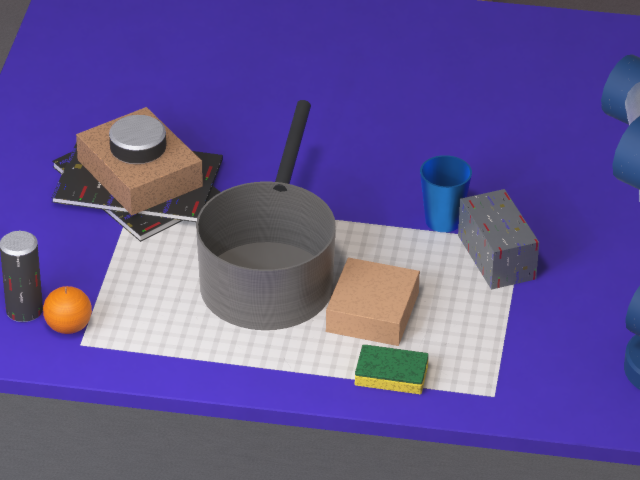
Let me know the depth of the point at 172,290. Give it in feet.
12.0 feet
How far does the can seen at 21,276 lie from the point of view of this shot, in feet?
11.6 feet
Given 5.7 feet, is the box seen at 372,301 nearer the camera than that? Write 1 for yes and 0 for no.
0
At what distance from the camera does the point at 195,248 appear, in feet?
12.2 feet
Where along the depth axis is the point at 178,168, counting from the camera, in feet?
12.3 feet
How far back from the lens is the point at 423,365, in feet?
11.5 feet
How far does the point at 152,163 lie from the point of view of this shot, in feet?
12.3 feet
